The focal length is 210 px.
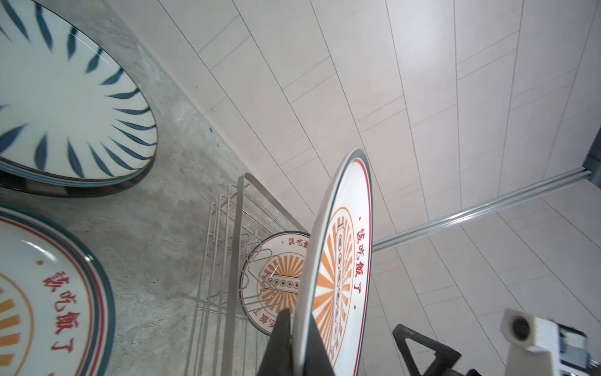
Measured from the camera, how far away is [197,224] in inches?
13.90

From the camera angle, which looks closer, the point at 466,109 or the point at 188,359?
the point at 188,359

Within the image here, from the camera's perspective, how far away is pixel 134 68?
35.9 centimetres

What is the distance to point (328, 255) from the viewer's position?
0.15 m

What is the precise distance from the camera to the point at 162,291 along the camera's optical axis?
26.4 cm

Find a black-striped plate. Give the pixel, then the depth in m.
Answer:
[64, 97], 0.226 m

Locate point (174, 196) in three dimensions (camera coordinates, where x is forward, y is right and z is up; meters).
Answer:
(0.333, -0.186, 0.002)

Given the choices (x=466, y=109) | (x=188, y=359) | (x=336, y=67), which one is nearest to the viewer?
(x=188, y=359)

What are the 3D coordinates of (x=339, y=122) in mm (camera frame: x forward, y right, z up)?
(589, 133, 195)

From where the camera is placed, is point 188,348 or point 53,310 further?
point 188,348

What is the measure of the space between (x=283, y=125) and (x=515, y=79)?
0.58 metres

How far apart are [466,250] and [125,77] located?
1.05 metres

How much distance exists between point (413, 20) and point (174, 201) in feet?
1.91

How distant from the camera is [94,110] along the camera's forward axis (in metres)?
0.25

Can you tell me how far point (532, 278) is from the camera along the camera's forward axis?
64.0cm

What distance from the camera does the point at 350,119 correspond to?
0.58m

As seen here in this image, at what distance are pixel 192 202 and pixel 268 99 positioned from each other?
1.071 ft

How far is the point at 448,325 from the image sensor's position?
0.69 m
